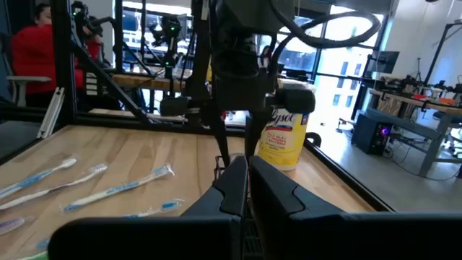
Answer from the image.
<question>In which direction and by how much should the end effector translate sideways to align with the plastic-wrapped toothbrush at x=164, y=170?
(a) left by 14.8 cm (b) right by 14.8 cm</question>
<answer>(a) left by 14.8 cm</answer>
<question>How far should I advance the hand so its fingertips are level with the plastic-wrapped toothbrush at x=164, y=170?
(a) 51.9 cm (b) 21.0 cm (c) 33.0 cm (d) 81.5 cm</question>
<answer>(c) 33.0 cm</answer>
